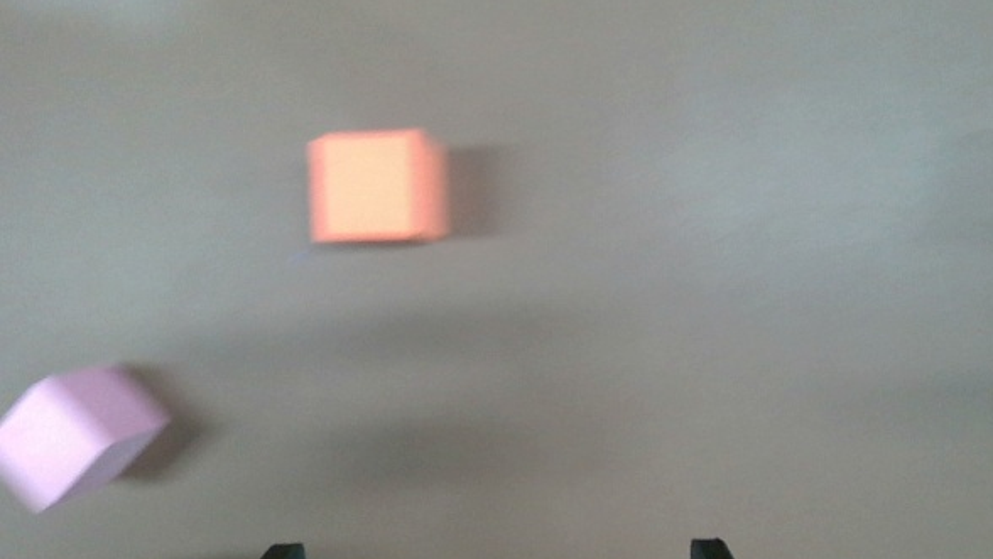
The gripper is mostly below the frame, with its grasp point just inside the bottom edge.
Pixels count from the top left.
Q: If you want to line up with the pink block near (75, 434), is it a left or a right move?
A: Left
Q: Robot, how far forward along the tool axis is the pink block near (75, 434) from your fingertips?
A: 242 millimeters
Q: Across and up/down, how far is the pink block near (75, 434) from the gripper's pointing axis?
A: Left: 282 millimeters; down: 47 millimeters
